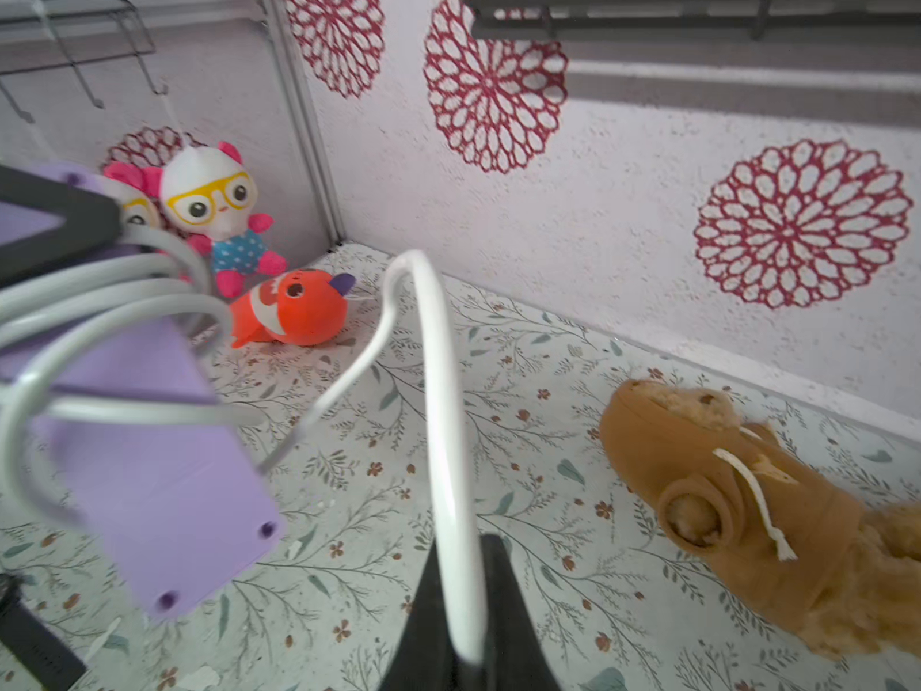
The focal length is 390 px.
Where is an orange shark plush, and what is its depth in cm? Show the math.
Position in the image: (294, 308)
Endpoints: (292, 272), (295, 344)
Apparent size = √((295 - 292)² + (344 - 272)²) = 72 px
Real size ≈ 9.1 cm
Depth = focal length · real size / apparent size = 390 · 9.1 / 72 = 49.3 cm
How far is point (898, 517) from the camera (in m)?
0.286
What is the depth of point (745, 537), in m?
0.274
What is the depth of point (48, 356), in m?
0.116
